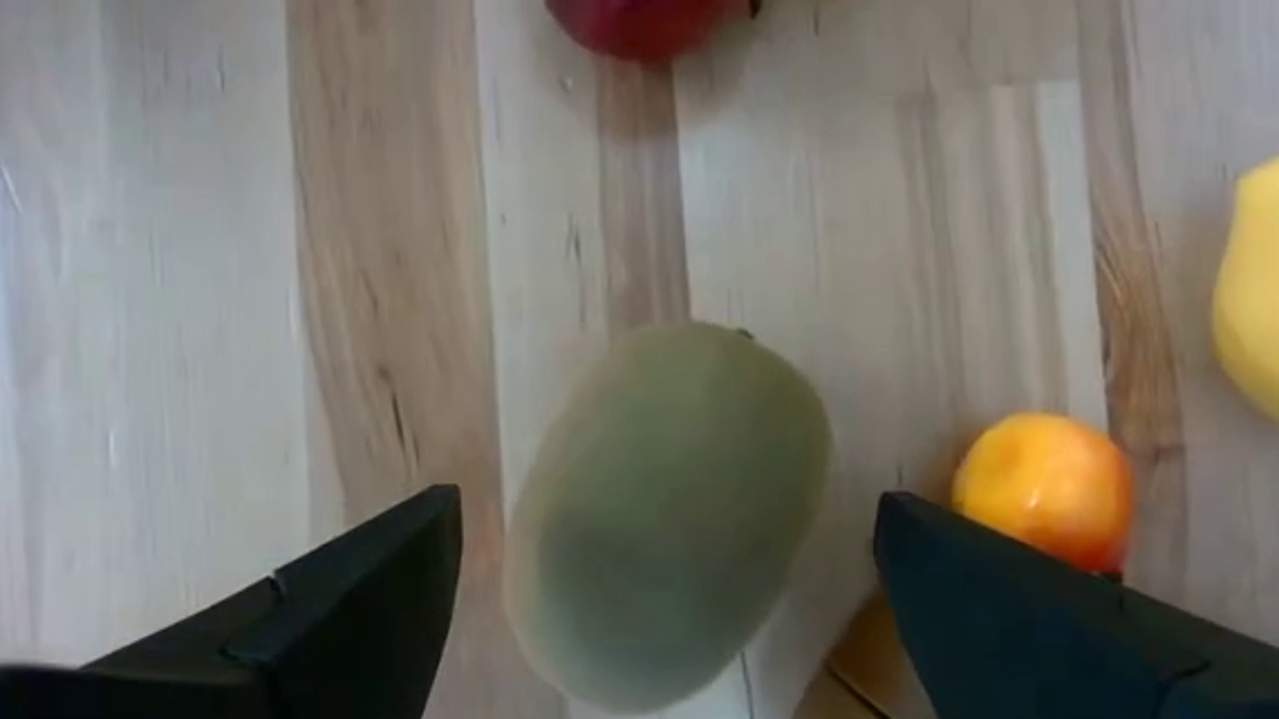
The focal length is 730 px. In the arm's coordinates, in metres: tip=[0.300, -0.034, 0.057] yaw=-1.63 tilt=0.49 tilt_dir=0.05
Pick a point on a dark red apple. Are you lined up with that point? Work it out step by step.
Dark red apple: pixel (637, 36)
Going straight down, the gripper lands at: (673, 529)
Error right in the picture ≈ -0.007 m
Error up in the picture ≈ 0.093 m
Picture right, in the arm's axes = (cos(yaw), sin(yaw)) = (cos(-1.63), sin(-1.63)) = (-0.059, -0.998)
Picture up, in the arm's axes = (-sin(yaw), cos(yaw)) = (0.998, -0.059)
Move = error right × picture right + error up × picture up = -0.007 × (-0.059, -0.998) + 0.093 × (0.998, -0.059) = (0.093, 0.001) m
Goal = tip + move = (0.300, -0.034) + (0.093, 0.001) = (0.393, -0.033) m
Distance to move = √(0.093² + 0.001²) = 0.093 m
Lined up (within 0.02 m)? 0.093 ≥ 0.02, so no
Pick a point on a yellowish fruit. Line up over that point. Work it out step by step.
Yellowish fruit: pixel (1268, 281)
Going straight down, the gripper lands at: (673, 529)
Error right in the picture ≈ 0.111 m
Error up in the picture ≈ 0.046 m
Picture right, in the arm's axes = (cos(yaw), sin(yaw)) = (cos(-1.63), sin(-1.63)) = (-0.059, -0.998)
Picture up, in the arm's axes = (-sin(yaw), cos(yaw)) = (0.998, -0.059)
Move = error right × picture right + error up × picture up = 0.111 × (-0.059, -0.998) + 0.046 × (0.998, -0.059) = (0.039, -0.113) m
Goal = tip + move = (0.300, -0.034) + (0.039, -0.113) = (0.339, -0.147) m
Distance to move = √(0.039² + (-0.113)²) = 0.120 m
Lined up already (within 0.02 m)? 0.120 ≥ 0.02, so no
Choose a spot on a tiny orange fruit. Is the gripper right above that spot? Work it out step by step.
Tiny orange fruit: pixel (1044, 473)
Going straight down, the gripper lands at: (673, 529)
Error right in the picture ≈ 0.068 m
Error up in the picture ≈ 0.010 m
Picture right, in the arm's axes = (cos(yaw), sin(yaw)) = (cos(-1.63), sin(-1.63)) = (-0.059, -0.998)
Picture up, in the arm's axes = (-sin(yaw), cos(yaw)) = (0.998, -0.059)
Move = error right × picture right + error up × picture up = 0.068 × (-0.059, -0.998) + 0.010 × (0.998, -0.059) = (0.006, -0.068) m
Goal = tip + move = (0.300, -0.034) + (0.006, -0.068) = (0.306, -0.102) m
Distance to move = √(0.006² + (-0.068)²) = 0.068 m
Lined up (within 0.02 m)? 0.068 ≥ 0.02, so no
